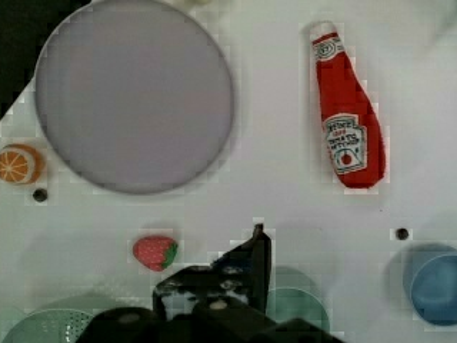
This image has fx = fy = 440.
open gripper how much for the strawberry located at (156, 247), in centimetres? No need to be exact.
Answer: approx. 4 centimetres
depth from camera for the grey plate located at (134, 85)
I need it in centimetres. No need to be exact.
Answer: approx. 49 centimetres
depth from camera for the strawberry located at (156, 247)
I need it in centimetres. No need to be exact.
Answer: approx. 53 centimetres
